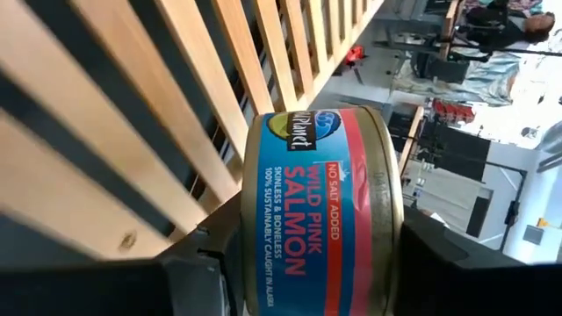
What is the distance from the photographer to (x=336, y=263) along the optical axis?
7.2 cm

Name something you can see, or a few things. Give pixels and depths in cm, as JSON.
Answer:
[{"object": "can", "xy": [320, 211], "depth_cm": 7.3}]

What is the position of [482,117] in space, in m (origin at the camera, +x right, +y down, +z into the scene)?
(2.173, -0.436, 3.028)

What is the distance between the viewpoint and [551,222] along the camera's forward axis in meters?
2.550

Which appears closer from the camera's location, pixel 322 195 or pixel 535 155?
pixel 322 195

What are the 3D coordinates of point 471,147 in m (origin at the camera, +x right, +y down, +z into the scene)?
(1.805, -0.095, 2.668)

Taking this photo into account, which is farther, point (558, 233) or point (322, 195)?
point (558, 233)

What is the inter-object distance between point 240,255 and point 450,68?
3748mm

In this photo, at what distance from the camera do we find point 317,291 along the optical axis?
0.074 meters

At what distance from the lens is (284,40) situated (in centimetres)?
19.4

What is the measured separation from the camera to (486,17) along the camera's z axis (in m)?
2.669

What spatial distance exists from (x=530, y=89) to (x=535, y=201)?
3.913 feet

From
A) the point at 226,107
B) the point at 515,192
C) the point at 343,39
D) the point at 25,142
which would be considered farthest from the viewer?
the point at 515,192

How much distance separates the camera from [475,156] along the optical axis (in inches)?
104.56

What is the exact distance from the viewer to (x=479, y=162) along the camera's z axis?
8.602 ft

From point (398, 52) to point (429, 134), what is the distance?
4.394ft

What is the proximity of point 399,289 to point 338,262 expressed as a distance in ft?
0.071

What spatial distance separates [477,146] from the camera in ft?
8.736
